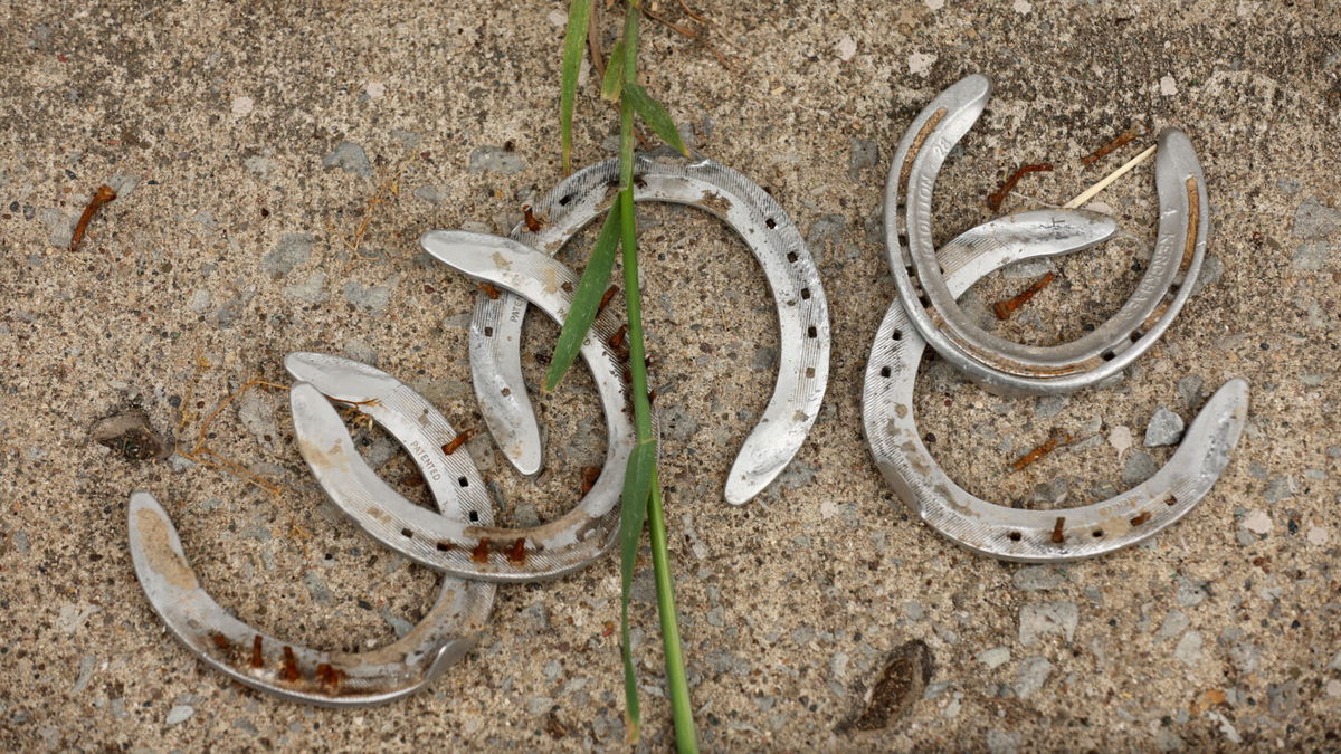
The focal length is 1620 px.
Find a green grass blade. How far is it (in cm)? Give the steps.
Pixel: (630, 559)
Opposite edges: (630, 738), (638, 442)
Apparent size = √((638 - 630)² + (738 - 442)²) = 296 px
True size ≈ 10.5 cm
Depth = focal length × true size / apparent size = 1620 × 10.5 / 296 = 57.5 cm
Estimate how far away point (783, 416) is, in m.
0.621
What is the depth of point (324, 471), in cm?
60.7
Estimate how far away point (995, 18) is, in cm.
65.9
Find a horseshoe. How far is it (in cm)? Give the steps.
Pixel: (1010, 521)
Opposite edges: (865, 389), (1187, 511)
Apparent size = √((1187 - 865)² + (511 - 389)²) = 344 px
True size ≈ 13.1 cm
Depth = focal length × true size / apparent size = 1620 × 13.1 / 344 = 61.7 cm
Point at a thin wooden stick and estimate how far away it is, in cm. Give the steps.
Pixel: (1111, 179)
Opposite edges: (1065, 208), (1158, 145)
Apparent size = √((1158 - 1065)² + (208 - 145)²) = 112 px
True size ≈ 4.5 cm
Depth = focal length × true size / apparent size = 1620 × 4.5 / 112 = 65.1 cm
